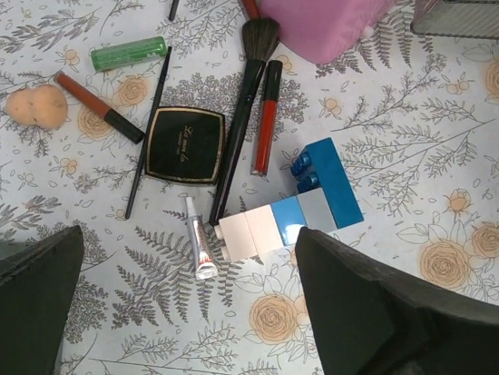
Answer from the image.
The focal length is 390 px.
- To line the small silver tube at pixel (202,252) up vertically with the green tube at pixel (117,56) in the picture, must the small silver tube at pixel (202,252) slide to the left?
- Yes.
- Suppose the wrist-camera picture is spun 180 degrees. Of the green tube at pixel (117,56) or the black compact, which ends up closer to the image's top?
- The black compact.
- If I tell a helper to swap the small silver tube at pixel (202,252) with the green tube at pixel (117,56), in which direction would they carry the small silver tube at pixel (202,252) across the image, left or right?
- Left.
- Which side of the photo, bottom or top, should a crop start from so that the green tube at pixel (117,56) disappears before the black compact?
- Top.
